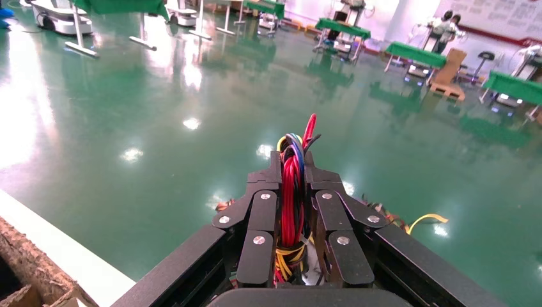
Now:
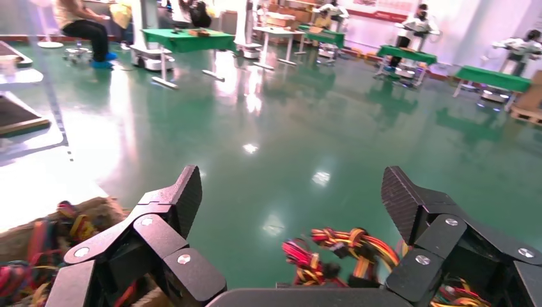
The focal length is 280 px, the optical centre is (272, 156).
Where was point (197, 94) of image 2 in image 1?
[124, 64]
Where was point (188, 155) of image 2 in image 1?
[118, 133]
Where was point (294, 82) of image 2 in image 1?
[234, 54]
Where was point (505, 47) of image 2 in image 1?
[427, 26]
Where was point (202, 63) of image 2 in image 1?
[130, 29]
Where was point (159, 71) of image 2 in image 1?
[74, 35]
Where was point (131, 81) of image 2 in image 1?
[38, 46]
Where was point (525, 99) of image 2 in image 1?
[441, 74]
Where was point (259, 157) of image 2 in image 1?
[200, 133]
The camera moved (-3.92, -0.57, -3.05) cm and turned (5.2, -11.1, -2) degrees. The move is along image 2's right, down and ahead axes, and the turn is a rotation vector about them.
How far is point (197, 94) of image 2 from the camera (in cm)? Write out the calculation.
Same point in image 1: (124, 64)
Lens distortion: small
Without the rotation = (124, 64) rotated by (-5.2, 11.1, 2) degrees = (193, 94)
Shift in x = 193 - 197 = -4 px, too small to triangulate
Estimated depth: about 332.5 cm
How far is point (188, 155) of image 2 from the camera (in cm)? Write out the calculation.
Same point in image 1: (118, 133)
Lens distortion: small
Without the rotation = (118, 133) rotated by (-5.2, 11.1, 2) degrees = (183, 155)
Shift in x = 183 - 188 = -5 px, too small to triangulate
Estimated depth: about 220.4 cm
